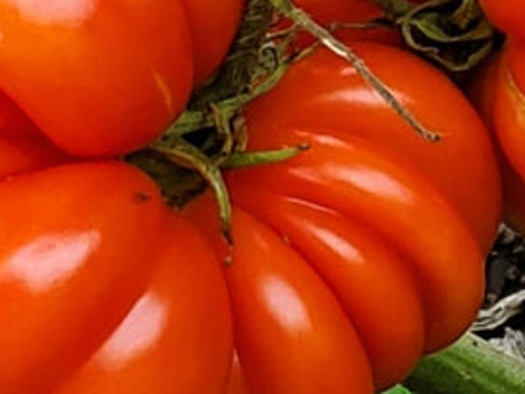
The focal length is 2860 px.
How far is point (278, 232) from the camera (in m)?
0.46
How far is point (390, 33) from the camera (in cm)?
49.0
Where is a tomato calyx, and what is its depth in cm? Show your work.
Position in the image: (450, 29)
Edges: (404, 16), (498, 45)
Size in pixels = sqrt((498 - 404)^2 + (45 - 16)^2) = 98 px
Real size: about 1.7 cm
Depth = focal length * real size / size in pixels = 2860 * 1.7 / 98 = 49.6 cm
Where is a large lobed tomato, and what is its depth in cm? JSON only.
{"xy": [180, 306], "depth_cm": 43.9}
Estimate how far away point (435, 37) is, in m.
0.49
